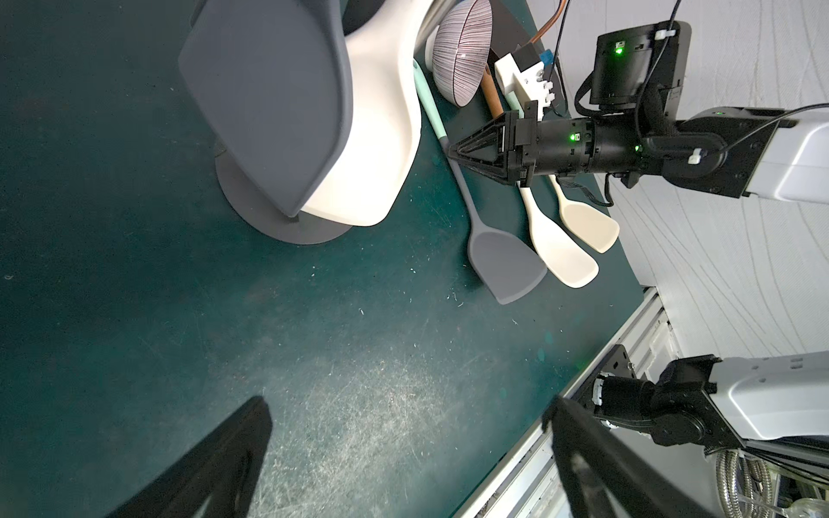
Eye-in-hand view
the grey spatula at 511,268 less than 5.2 in from the end effector fingertips
Answer yes or no.

no

